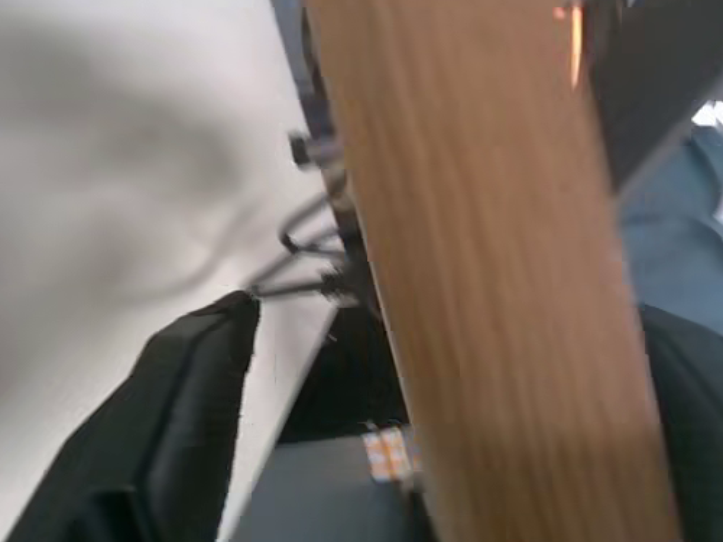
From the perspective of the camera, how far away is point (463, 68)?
6.6 centimetres

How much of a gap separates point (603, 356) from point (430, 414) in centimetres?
2.1

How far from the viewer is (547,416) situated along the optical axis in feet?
0.215

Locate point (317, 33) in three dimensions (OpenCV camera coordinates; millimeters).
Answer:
(-5, -29, 69)

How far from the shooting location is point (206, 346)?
82mm

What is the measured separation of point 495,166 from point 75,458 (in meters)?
0.059

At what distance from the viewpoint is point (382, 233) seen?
70mm

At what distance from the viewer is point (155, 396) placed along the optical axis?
2.74 inches

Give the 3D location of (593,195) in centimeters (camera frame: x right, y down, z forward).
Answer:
(2.7, -0.9, 6.6)

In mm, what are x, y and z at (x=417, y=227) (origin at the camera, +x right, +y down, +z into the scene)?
(7, -5, 68)

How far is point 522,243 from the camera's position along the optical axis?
0.066m

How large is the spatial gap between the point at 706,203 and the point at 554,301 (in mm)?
1001

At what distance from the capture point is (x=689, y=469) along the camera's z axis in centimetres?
7.1

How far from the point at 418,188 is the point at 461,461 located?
3.3 cm

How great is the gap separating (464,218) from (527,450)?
0.028 meters

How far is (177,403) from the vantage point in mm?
70

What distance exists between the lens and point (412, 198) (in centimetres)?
6.8
